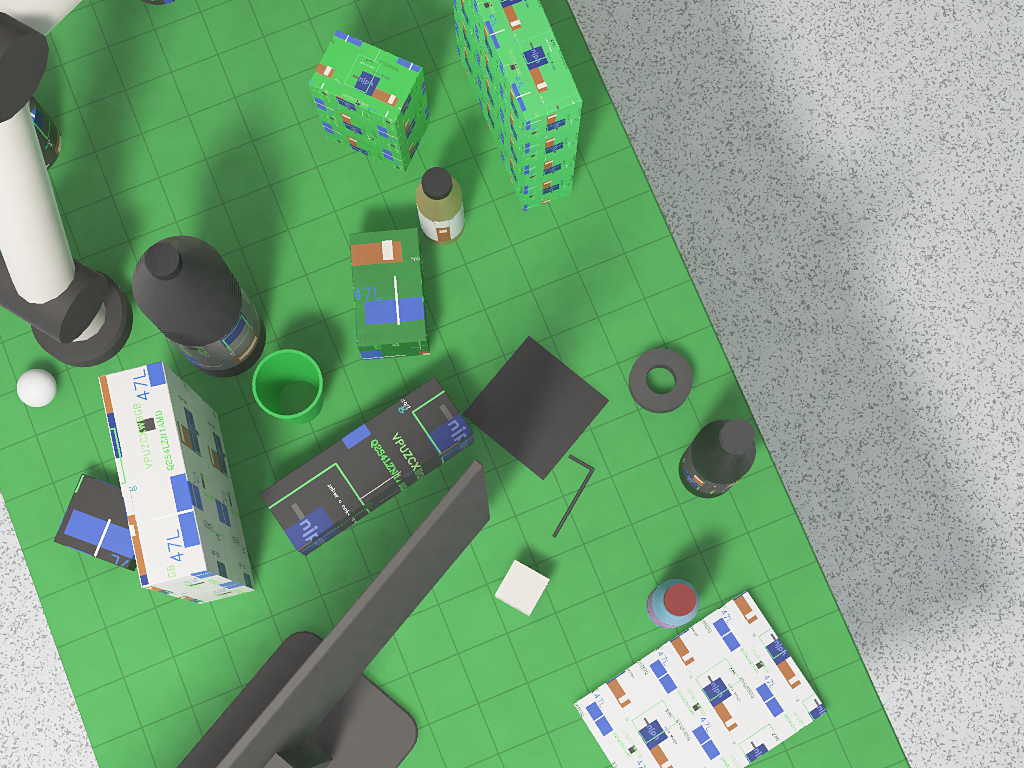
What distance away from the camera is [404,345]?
164.1 centimetres

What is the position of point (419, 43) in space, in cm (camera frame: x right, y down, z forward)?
(-10.1, -37.3, 176.1)

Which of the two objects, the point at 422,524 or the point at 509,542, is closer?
the point at 422,524

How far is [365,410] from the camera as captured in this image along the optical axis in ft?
5.53

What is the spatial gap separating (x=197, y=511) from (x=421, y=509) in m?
0.31

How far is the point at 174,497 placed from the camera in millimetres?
1396

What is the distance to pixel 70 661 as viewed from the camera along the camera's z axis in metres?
1.64

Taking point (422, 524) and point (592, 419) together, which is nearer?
point (422, 524)

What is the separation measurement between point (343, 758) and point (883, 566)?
100.5 cm

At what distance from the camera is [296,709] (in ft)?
4.14

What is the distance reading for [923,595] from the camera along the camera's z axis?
2308 millimetres

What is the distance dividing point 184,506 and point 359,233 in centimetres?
38.6

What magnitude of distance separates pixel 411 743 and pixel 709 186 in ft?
3.67

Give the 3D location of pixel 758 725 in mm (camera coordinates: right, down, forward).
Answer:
(247, 342, 1611)

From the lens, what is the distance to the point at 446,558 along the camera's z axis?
1.46 meters

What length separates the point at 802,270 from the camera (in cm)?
239.9

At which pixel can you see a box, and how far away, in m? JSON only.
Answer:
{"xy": [175, 486], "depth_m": 1.398}
